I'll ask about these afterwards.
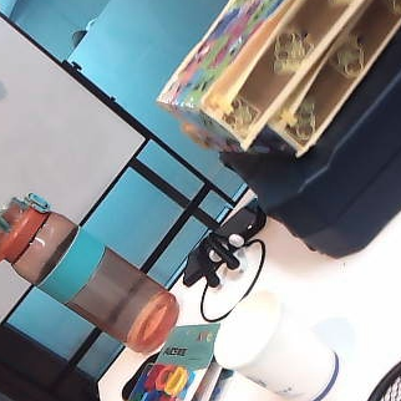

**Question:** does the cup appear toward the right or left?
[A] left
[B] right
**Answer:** B

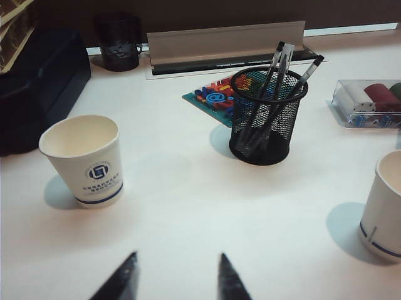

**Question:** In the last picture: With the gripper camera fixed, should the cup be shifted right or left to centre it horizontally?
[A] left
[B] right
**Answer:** B

